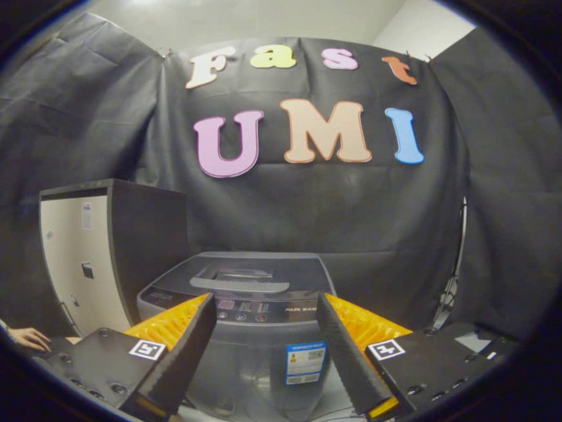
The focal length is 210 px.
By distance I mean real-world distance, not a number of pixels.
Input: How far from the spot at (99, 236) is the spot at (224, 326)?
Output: 28.8 centimeters.
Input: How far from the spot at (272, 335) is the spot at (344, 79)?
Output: 103.8 centimeters.
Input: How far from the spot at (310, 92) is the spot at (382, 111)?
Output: 31.6 centimeters.
